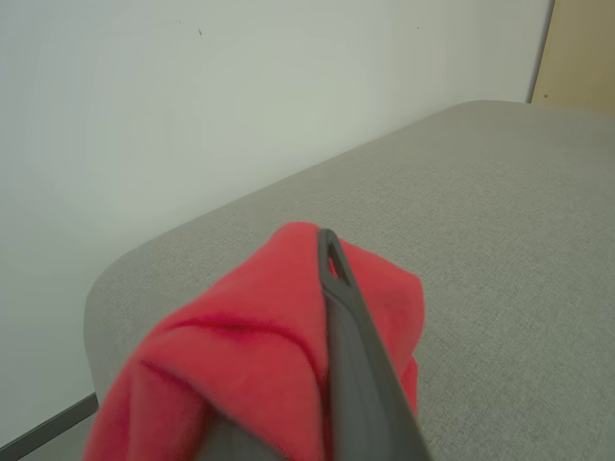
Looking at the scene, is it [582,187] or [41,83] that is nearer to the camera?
[41,83]

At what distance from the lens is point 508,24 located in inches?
35.63

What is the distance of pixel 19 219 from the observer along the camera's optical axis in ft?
1.322

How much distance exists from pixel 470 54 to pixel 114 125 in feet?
2.954

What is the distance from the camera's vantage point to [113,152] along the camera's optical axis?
1.443ft

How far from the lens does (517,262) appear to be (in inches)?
13.60

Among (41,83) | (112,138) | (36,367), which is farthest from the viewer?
(36,367)

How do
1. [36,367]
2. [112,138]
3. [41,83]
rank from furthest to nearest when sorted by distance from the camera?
[36,367]
[112,138]
[41,83]

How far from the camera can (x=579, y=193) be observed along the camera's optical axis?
444mm

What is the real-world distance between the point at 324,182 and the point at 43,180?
0.398m

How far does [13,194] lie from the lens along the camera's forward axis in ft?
1.263

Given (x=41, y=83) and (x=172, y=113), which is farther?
(x=172, y=113)

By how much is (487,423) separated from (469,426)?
0.014m

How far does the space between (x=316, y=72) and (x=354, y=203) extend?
0.300m

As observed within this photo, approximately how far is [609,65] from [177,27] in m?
1.382

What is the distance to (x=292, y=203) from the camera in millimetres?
475

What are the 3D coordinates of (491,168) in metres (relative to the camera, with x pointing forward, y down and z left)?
(0.518, -0.102, -0.297)

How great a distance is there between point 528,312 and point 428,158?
0.335m

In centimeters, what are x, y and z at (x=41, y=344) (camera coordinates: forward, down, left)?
(51.2, 19.6, 45.3)

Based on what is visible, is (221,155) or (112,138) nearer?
(112,138)

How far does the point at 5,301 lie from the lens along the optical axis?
0.441m

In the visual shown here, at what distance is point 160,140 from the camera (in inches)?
18.68

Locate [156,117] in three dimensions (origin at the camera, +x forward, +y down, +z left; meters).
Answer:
(0.454, -0.168, 0.223)
